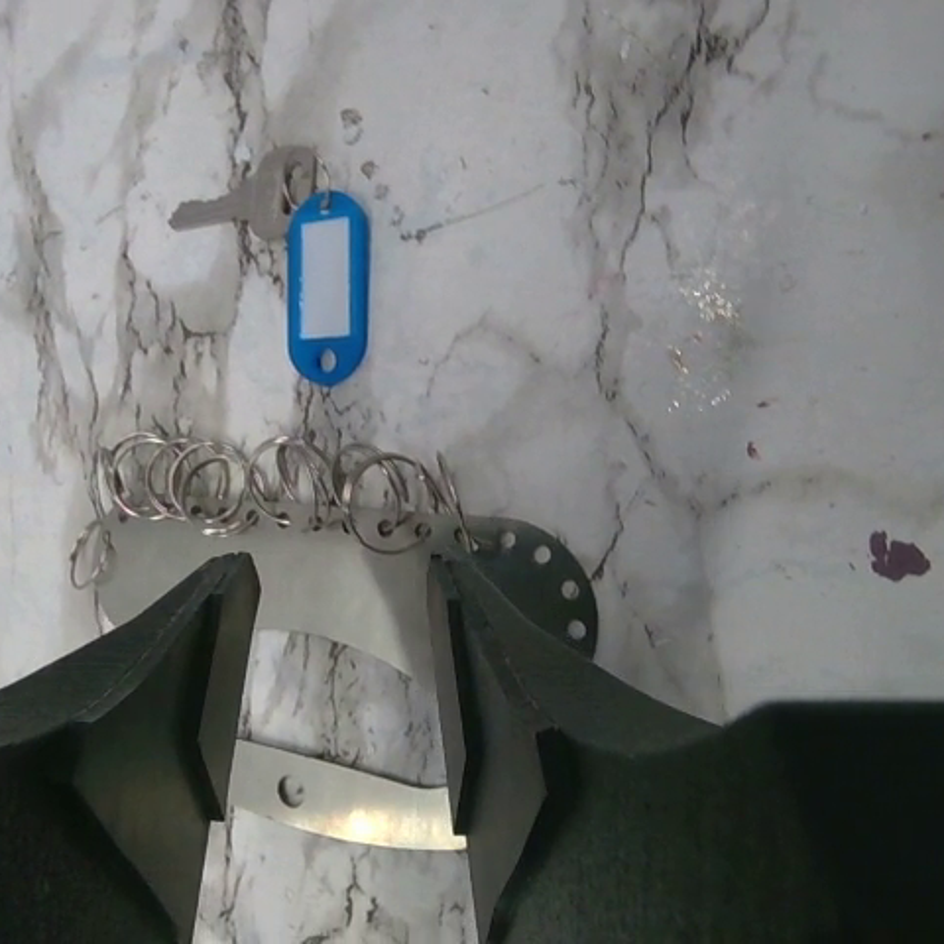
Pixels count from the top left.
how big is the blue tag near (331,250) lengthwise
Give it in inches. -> About 1.9 inches.
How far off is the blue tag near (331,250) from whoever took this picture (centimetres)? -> 19.5 centimetres.
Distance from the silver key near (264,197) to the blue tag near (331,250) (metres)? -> I get 0.030 metres.
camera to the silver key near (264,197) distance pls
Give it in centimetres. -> 20.9 centimetres.
